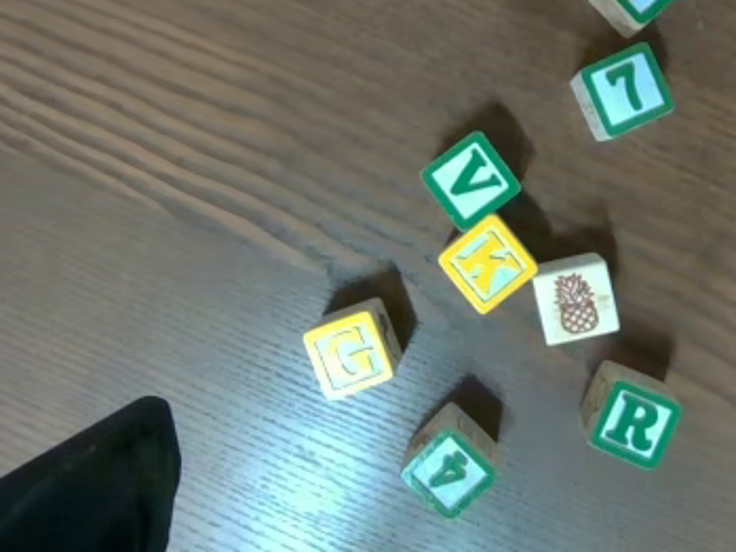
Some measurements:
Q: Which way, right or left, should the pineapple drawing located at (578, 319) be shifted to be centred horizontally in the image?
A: left
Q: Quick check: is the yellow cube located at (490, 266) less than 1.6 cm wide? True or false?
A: false
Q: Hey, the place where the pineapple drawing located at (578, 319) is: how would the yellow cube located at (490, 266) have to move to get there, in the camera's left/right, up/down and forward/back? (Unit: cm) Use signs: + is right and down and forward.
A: (3.6, 2.1, 0.0)
